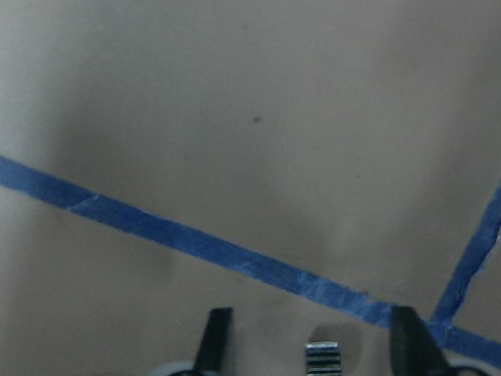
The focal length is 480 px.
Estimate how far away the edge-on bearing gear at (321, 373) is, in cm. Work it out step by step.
Real span ≈ 1.4 cm
Edge pixels: (305, 373), (342, 373)
Span in the image = 342 − 305 = 37 px
Distance = focal length × real span ÷ span in the image = 480 × 1.4 ÷ 37 = 18.2 cm
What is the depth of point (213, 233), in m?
0.173
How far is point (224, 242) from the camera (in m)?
0.174
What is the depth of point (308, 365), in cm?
18.1
